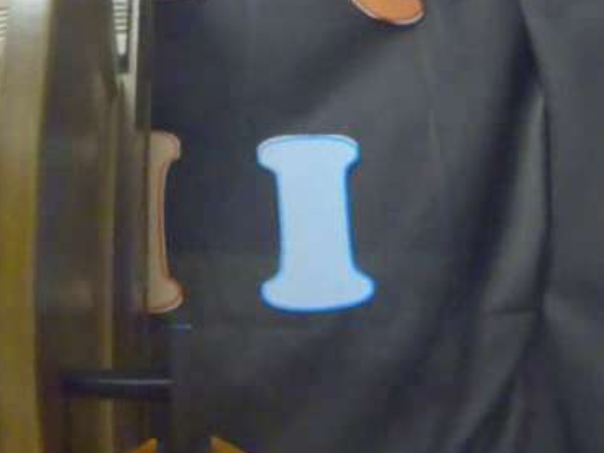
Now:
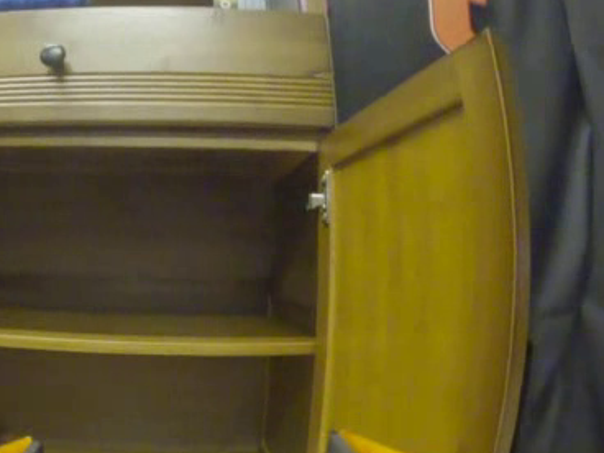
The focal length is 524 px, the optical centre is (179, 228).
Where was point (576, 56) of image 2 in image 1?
[525, 18]
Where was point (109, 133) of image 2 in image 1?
out of view
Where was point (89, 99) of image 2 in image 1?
out of view
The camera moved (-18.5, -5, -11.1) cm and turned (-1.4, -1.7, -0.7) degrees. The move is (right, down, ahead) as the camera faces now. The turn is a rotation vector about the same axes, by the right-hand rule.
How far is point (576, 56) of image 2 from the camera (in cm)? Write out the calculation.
Match in image 1: (525, 18)
Lens distortion: too large to triangulate
Estimated depth ≈ 92.2 cm
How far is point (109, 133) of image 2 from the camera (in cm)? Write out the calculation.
Match in image 1: out of view, so can't triangulate
Estimated depth ≈ 50.7 cm
